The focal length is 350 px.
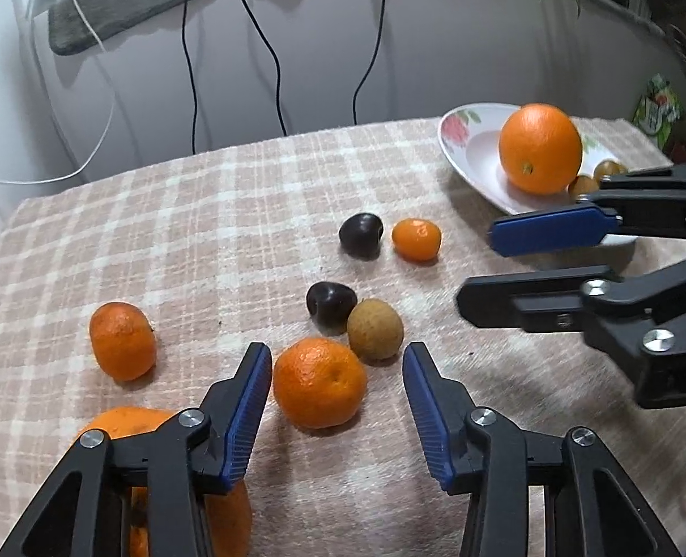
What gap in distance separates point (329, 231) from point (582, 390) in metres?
0.173

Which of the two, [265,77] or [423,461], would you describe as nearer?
[423,461]

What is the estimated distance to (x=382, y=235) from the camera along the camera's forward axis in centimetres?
19.8

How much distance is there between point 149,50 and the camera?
315 millimetres

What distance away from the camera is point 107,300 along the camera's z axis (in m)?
0.179

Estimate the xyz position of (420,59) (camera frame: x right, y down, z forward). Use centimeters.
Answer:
(11.4, -31.5, 42.3)

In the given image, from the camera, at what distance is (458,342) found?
16.4 centimetres

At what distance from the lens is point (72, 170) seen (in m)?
0.385

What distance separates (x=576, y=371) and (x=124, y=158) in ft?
1.846

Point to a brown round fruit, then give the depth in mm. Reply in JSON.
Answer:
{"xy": [375, 336], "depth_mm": 148}

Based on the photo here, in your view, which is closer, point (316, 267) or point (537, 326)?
point (537, 326)

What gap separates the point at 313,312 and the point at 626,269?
0.725 ft

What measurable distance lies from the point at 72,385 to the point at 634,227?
11.23 inches

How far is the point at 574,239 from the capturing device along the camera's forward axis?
122 millimetres

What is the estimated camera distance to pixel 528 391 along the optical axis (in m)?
0.144

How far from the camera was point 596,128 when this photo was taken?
333 mm

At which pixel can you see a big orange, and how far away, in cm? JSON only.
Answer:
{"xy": [226, 525], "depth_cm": 8.4}

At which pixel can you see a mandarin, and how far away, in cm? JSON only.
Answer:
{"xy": [319, 382], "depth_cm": 12.2}

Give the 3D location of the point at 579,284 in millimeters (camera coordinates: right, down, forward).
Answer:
(70, 3, 86)

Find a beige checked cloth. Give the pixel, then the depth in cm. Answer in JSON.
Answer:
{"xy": [186, 224], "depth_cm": 21.7}

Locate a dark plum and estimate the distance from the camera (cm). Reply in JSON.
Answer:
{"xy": [330, 303], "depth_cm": 15.9}

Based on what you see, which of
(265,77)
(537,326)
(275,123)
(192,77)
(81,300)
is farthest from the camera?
(275,123)
